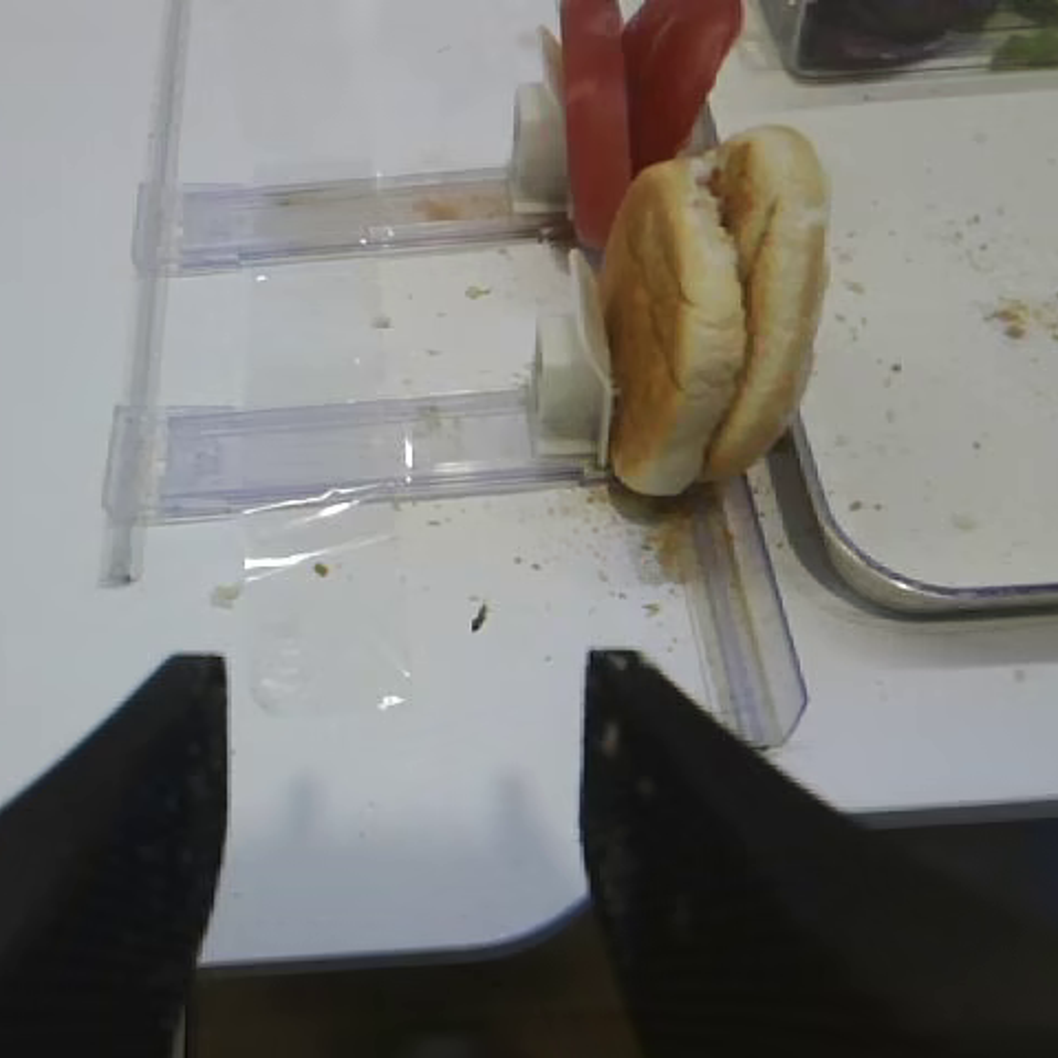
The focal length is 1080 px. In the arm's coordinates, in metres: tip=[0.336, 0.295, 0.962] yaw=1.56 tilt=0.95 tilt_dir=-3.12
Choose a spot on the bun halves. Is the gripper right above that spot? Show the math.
Bun halves: at (710, 309)
Where the gripper would land: (430, 964)
Gap right in the picture ≈ 0.070 m
Gap up in the picture ≈ 0.125 m
Picture right, in the arm's axes = (cos(yaw), sin(yaw)) = (cos(1.56), sin(1.56)) = (0.011, 1.000)
Picture up, in the arm's axes = (-sin(yaw), cos(yaw)) = (-1.000, 0.011)
Move = gap right × picture right + gap up × picture up = 0.070 × (0.011, 1.000) + 0.125 × (-1.000, 0.011) = (-0.124, 0.071) m
Target = tip + move = (0.336, 0.295) + (-0.124, 0.071) = (0.212, 0.366) m
Distance to move = √((-0.124)² + 0.071²) = 0.143 m
Lined up (within 0.02 m)? 0.143 ≥ 0.02, so no
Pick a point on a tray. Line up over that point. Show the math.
Tray: at (922, 583)
Where the gripper would land: (430, 964)
Gap right in the picture ≈ 0.135 m
Gap up in the picture ≈ 0.091 m
Picture right, in the arm's axes = (cos(yaw), sin(yaw)) = (cos(1.56), sin(1.56)) = (0.011, 1.000)
Picture up, in the arm's axes = (-sin(yaw), cos(yaw)) = (-1.000, 0.011)
Move = gap right × picture right + gap up × picture up = 0.135 × (0.011, 1.000) + 0.091 × (-1.000, 0.011) = (-0.090, 0.136) m
Target = tip + move = (0.336, 0.295) + (-0.090, 0.136) = (0.246, 0.431) m
Distance to move = √((-0.090)² + 0.136²) = 0.163 m
Lined up before moving (within 0.02 m)? 0.163 ≥ 0.02, so no
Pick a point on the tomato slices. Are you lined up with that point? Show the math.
Tomato slices: at (624, 87)
Where the gripper would land: (430, 964)
Gap right in the picture ≈ 0.064 m
Gap up in the picture ≈ 0.224 m
Picture right, in the arm's axes = (cos(yaw), sin(yaw)) = (cos(1.56), sin(1.56)) = (0.011, 1.000)
Picture up, in the arm's axes = (-sin(yaw), cos(yaw)) = (-1.000, 0.011)
Move = gap right × picture right + gap up × picture up = 0.064 × (0.011, 1.000) + 0.224 × (-1.000, 0.011) = (-0.223, 0.066) m
Target = tip + move = (0.336, 0.295) + (-0.223, 0.066) = (0.113, 0.361) m
Distance to move = √((-0.223)² + 0.066²) = 0.233 m
Lined up (within 0.02 m)? 0.233 ≥ 0.02, so no
